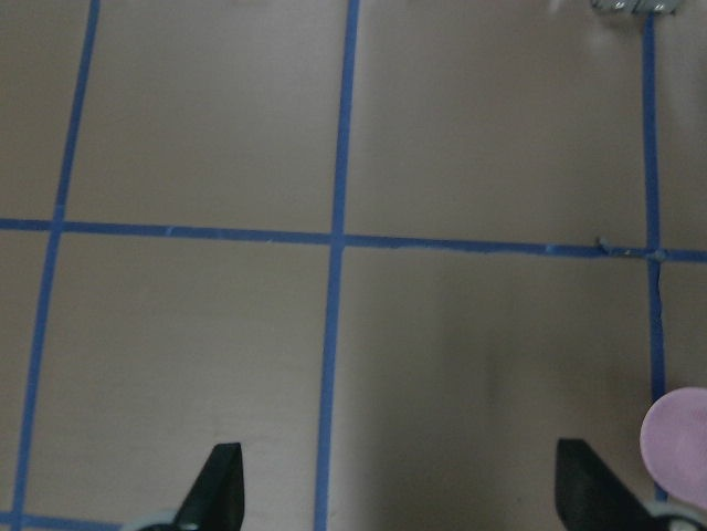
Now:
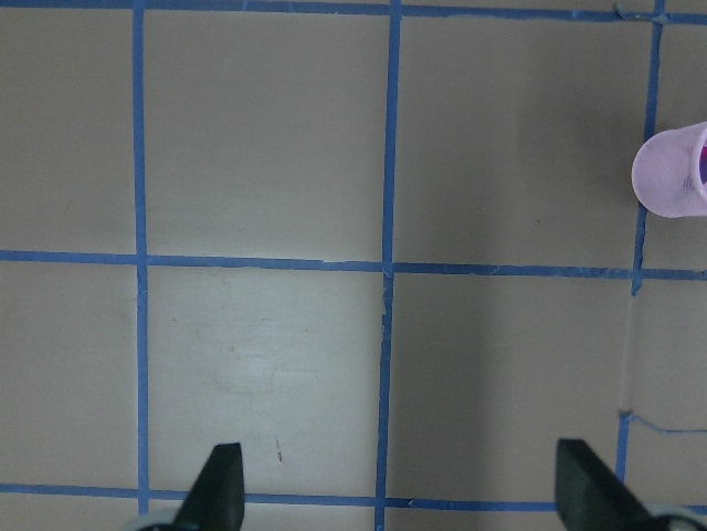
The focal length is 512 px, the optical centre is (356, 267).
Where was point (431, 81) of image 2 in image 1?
[377, 321]
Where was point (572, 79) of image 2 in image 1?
[551, 324]
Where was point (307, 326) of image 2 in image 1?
out of view
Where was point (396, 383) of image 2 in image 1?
out of view
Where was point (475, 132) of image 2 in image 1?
[431, 385]
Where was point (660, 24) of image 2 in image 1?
[656, 262]
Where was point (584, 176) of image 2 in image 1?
hidden
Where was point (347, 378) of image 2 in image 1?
out of view
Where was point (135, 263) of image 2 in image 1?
out of view
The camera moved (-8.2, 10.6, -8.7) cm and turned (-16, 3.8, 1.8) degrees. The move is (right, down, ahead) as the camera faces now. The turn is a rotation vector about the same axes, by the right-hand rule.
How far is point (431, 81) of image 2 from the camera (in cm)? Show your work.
In image 1: (377, 321)
Lens distortion: small
Corrected for the turn = (377, 321) rotated by (16, -3.8, -1.8) degrees = (342, 177)
Shift in y = 177 − 81 = 96 px
Pixels from centre = 177 − 267 = -90 px
Depth = (focal length × move down − pixels from centre × move ahead) ÷ shift = (512 × 10.6 − (-90) × (-8.7)) ÷ 96 = (5427.2 − 783) ÷ 96 = 4644.2 ÷ 96 = 48.4 cm
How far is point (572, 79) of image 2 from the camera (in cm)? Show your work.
In image 1: (551, 324)
Lens distortion: small
Corrected for the turn = (551, 324) rotated by (16, -3.8, -1.8) degrees = (514, 175)
Shift in y = 175 − 79 = 96 px
Pixels from centre = 175 − 267 = -92 px
Depth = (focal length × move down − pixels from centre × move ahead) ÷ shift = (512 × 10.6 − (-92) × (-8.7)) ÷ 96 = (5427.2 − 800.4) ÷ 96 = 4626.8 ÷ 96 = 48.2 cm
